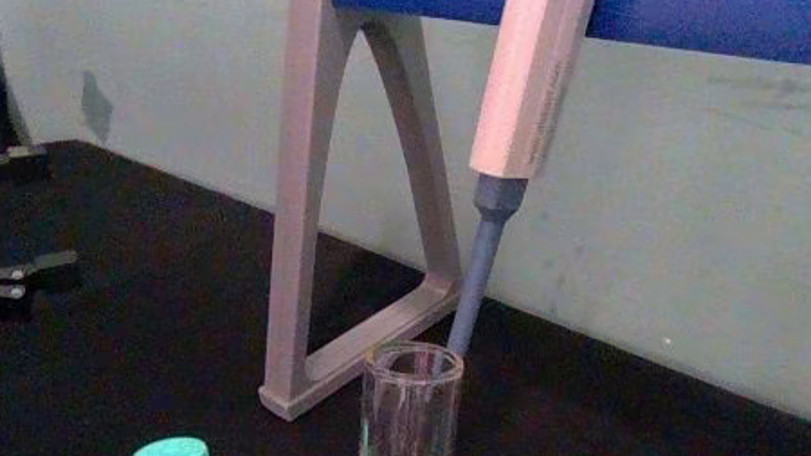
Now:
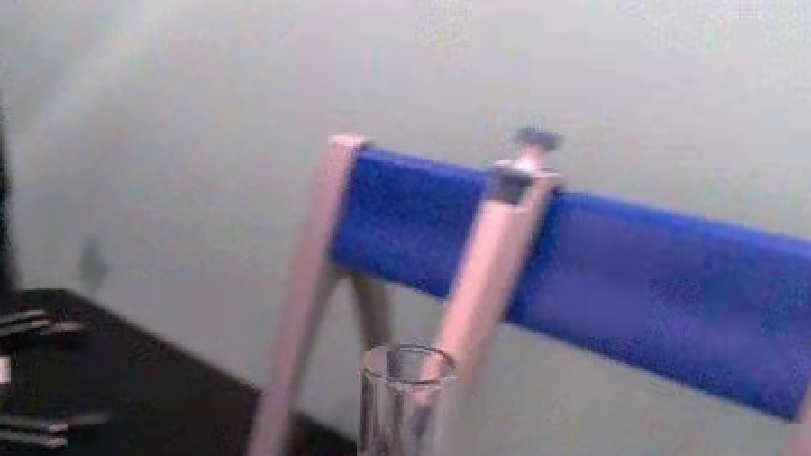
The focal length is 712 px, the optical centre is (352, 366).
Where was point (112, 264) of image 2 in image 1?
[114, 98]
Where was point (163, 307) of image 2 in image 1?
[175, 141]
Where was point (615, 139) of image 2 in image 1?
out of view
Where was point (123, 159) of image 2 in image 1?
out of view
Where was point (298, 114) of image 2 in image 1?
out of view
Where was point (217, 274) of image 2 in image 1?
[226, 88]
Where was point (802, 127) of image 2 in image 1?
out of view
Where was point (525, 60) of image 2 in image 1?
out of view
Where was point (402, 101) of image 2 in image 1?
out of view
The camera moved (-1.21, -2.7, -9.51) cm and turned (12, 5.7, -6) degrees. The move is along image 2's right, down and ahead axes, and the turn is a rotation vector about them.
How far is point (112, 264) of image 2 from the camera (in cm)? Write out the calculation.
Same point in image 1: (114, 98)
Lens distortion: small
Corrected for the turn = (114, 98) rotated by (-12, -5.7, 6) degrees = (70, 225)
Shift in x = 70 - 112 = -42 px
Pixels from centre = 70 - 352 = -282 px
Depth = (focal length * move right - pixels from centre * move ahead) / shift = (712 * (-1.21) - (-282) * (-9.51)) / (-42) = (-861.52 - 2681.82) / (-42) = -3543.34 / (-42) = 84.4 cm
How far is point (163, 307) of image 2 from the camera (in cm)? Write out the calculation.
Same point in image 1: (175, 141)
Lens distortion: small
Corrected for the turn = (175, 141) rotated by (-12, -5.7, 6) degrees = (124, 273)
Shift in x = 124 - 163 = -39 px
Pixels from centre = 124 - 352 = -228 px
Depth = (focal length * move right - pixels from centre * move ahead) / shift = (712 * (-1.21) - (-228) * (-9.51)) / (-39) = (-861.52 - 2168.28) / (-39) = -3029.8 / (-39) = 77.7 cm
